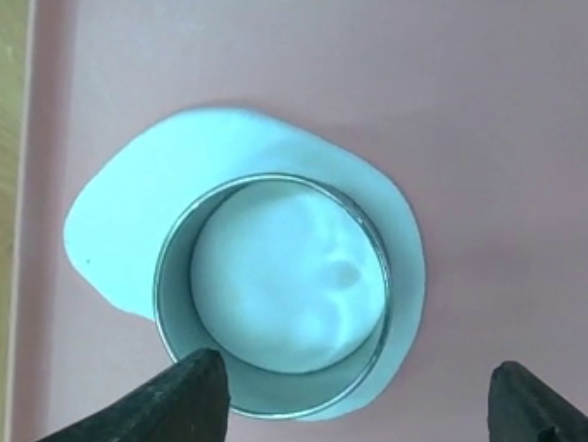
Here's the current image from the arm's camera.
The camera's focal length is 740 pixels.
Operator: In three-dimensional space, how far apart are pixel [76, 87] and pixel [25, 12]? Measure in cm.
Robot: ~2.8 centimeters
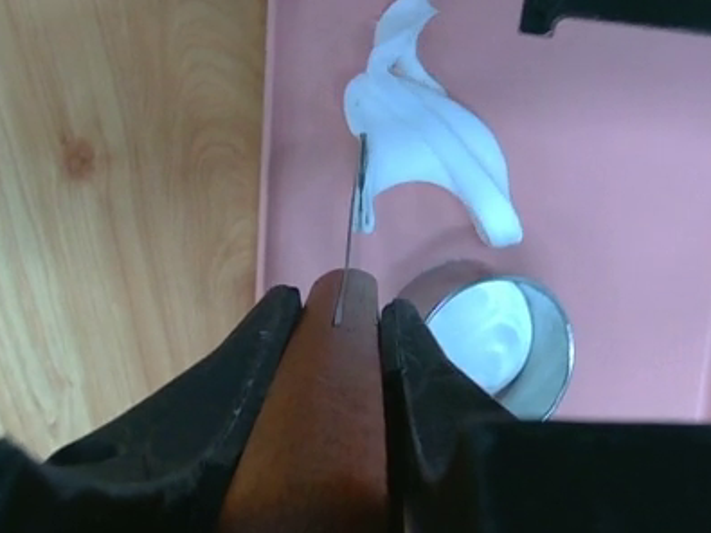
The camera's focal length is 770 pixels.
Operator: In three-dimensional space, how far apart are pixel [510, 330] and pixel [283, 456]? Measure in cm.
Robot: ~24.6 centimeters
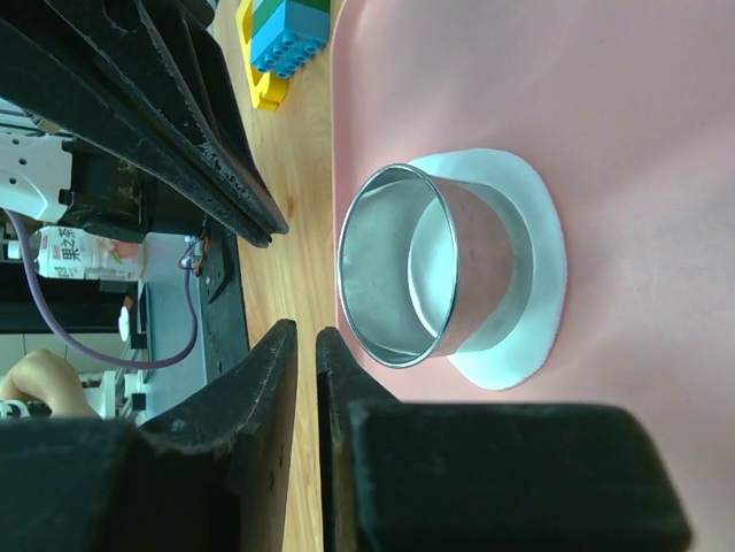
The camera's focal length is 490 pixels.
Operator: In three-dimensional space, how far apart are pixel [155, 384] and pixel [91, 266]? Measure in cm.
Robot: ~26.7 centimeters
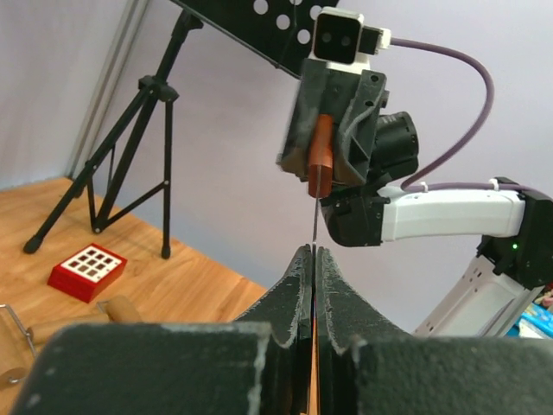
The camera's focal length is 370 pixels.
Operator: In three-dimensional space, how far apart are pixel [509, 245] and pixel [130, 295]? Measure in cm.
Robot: ~56.6 centimeters
